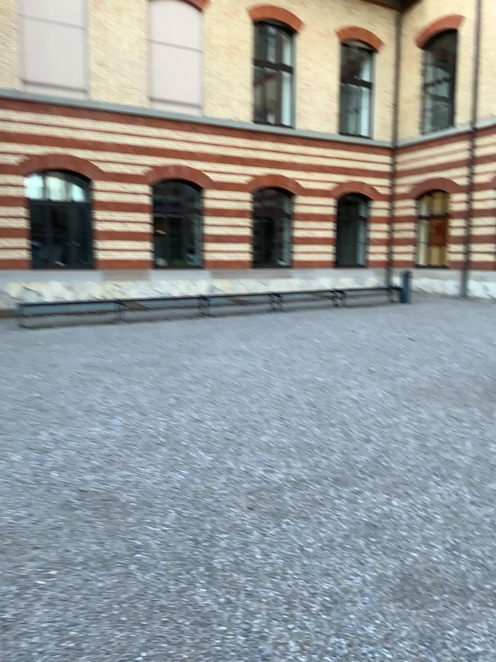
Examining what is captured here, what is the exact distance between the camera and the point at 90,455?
4.11 meters

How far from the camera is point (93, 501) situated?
3.37m

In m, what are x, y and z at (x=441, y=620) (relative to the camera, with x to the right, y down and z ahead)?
(0.83, 1.26, 2.32)

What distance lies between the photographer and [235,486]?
3.60 meters

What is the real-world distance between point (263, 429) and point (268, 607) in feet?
7.72

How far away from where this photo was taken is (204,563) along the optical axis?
8.87ft

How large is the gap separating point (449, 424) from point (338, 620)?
287 cm

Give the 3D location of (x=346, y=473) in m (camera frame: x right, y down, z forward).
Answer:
(0.69, 1.04, 3.81)

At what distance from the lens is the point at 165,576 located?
2.60 m

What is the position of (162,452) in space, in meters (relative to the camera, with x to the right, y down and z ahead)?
(-0.65, 0.99, 4.19)

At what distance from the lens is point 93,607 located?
238 centimetres

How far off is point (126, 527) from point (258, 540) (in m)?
0.75

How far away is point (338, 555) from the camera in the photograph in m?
2.78

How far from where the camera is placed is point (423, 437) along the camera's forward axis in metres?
4.51

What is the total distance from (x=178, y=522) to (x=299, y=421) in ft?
6.62

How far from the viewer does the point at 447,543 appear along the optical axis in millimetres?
2916
